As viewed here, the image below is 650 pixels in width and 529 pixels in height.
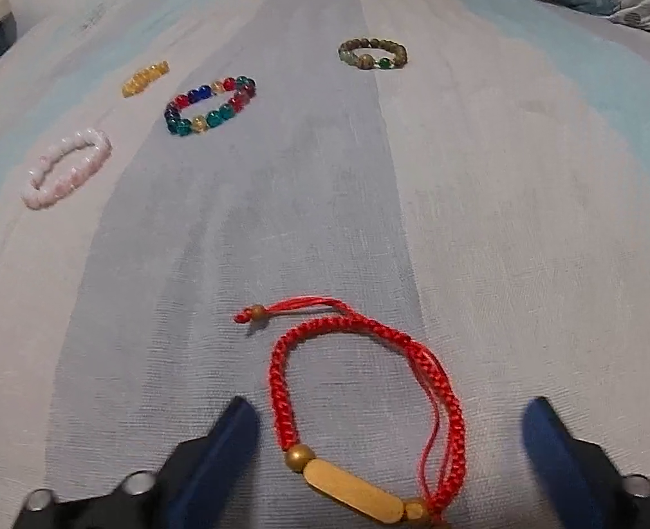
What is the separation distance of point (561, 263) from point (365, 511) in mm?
114

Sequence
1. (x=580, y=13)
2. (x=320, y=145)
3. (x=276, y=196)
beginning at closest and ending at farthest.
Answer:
1. (x=276, y=196)
2. (x=320, y=145)
3. (x=580, y=13)

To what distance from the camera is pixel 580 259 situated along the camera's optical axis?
0.437 ft

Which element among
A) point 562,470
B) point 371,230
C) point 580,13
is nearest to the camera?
point 562,470

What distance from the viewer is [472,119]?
202 mm

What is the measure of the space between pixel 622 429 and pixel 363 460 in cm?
8.3

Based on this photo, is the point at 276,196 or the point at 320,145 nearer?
the point at 276,196

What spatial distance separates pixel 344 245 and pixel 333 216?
0.058ft

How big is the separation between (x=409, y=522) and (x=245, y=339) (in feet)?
0.256

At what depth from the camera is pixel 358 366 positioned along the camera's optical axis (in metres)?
0.120

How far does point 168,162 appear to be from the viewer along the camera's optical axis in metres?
0.208

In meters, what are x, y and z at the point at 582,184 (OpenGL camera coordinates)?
(0.122, 0.042, -0.160)

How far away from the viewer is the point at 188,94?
0.835 feet

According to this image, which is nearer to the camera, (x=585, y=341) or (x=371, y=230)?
(x=585, y=341)

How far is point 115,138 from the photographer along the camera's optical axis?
0.243m

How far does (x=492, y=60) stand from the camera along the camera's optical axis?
0.872 feet

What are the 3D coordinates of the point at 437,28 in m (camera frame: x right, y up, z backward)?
(0.100, 0.237, -0.333)

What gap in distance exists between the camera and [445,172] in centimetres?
17.3

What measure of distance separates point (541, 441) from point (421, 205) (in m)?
0.105

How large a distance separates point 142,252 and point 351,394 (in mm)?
112

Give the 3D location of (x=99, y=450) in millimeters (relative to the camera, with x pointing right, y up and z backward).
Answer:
(-81, -60, -110)

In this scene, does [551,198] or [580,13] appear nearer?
[551,198]

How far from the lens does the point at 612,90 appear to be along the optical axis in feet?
0.753
